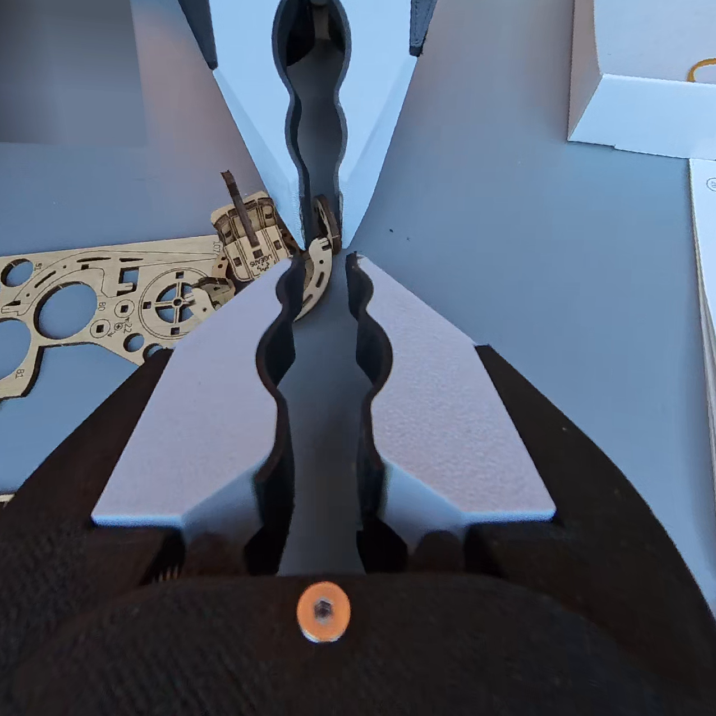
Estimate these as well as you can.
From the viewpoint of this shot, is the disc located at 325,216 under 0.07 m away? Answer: nope
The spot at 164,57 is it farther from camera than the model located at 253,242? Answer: yep
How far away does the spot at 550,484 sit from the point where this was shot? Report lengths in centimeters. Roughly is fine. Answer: 7
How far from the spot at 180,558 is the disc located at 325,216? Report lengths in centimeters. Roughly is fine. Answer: 12
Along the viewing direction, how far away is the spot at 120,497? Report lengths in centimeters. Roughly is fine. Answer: 7
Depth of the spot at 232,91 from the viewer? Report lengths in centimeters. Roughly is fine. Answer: 13
